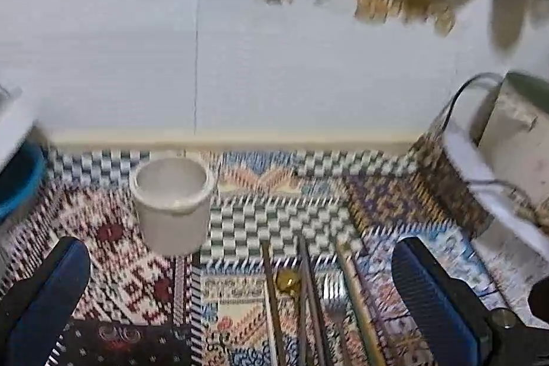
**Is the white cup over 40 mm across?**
yes

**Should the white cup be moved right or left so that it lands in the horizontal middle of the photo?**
right

